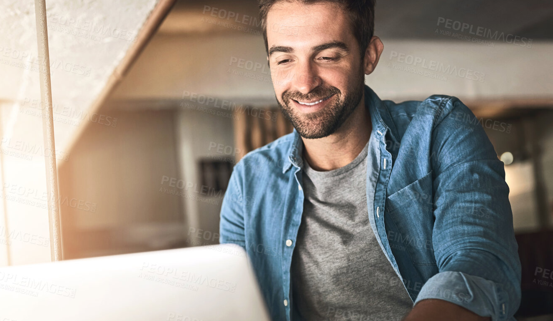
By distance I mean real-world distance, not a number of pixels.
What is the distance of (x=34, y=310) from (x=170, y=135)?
4.85 m

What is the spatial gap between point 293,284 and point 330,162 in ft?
1.30

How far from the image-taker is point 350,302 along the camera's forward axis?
138cm

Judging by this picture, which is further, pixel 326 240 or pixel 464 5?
pixel 464 5

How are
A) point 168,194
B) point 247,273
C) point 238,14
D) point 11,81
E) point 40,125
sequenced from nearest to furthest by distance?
point 247,273, point 40,125, point 11,81, point 238,14, point 168,194

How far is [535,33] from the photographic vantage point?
493 cm

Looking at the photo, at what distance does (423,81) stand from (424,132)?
3727 millimetres

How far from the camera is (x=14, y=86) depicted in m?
2.61

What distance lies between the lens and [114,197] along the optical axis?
17.6 ft

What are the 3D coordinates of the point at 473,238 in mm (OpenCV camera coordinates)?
(417, 167, 1092)

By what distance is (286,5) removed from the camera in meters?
1.52

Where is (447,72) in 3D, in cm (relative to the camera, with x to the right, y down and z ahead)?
(164, -85, 501)

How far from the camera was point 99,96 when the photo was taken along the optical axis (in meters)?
3.47

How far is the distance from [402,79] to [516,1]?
1.10 m

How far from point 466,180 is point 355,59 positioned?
527 millimetres

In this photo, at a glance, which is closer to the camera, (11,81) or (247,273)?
(247,273)

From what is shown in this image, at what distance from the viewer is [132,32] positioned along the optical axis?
2074mm

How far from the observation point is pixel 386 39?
15.2ft

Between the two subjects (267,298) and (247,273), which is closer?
(247,273)

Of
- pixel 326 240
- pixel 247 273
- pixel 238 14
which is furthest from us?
pixel 238 14

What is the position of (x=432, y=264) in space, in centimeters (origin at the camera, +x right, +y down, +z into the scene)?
(41, 28, 135)

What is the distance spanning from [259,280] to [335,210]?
339mm

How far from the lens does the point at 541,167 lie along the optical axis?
567 cm
